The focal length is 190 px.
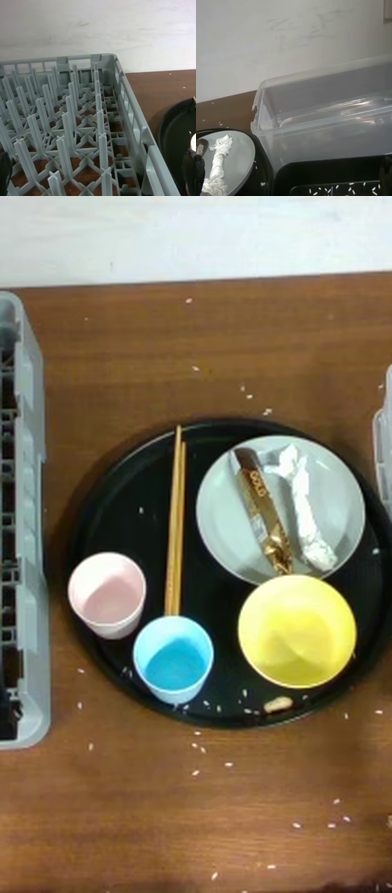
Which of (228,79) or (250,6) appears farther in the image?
(228,79)

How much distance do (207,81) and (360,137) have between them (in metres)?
0.527

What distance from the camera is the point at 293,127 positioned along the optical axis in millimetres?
245

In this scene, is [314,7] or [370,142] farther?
[314,7]

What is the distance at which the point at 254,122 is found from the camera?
267 mm

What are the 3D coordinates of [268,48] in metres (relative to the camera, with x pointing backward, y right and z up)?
(-0.575, -0.079, 0.156)

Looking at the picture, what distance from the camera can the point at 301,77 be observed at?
409 mm

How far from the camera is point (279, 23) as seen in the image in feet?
1.781

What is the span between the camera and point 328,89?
16.83 inches

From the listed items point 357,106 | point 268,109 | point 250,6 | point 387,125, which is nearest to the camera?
point 387,125

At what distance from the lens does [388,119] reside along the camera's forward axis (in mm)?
254

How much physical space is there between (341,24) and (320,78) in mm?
247

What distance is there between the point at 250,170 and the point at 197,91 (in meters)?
0.432

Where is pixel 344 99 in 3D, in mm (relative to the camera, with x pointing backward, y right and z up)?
(-447, 121, -5)

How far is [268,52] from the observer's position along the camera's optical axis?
582 mm

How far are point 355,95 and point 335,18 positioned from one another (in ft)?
0.835

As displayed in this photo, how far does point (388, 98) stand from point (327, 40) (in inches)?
10.14

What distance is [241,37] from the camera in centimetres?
55.4

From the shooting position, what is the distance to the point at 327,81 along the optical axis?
0.418 meters

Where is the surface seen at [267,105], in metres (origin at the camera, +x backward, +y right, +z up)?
(-0.366, -0.054, -0.014)

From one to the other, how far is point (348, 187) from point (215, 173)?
0.722ft

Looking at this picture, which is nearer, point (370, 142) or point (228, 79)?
point (370, 142)

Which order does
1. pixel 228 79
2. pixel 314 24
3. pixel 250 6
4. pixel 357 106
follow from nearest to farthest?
pixel 357 106 → pixel 250 6 → pixel 314 24 → pixel 228 79
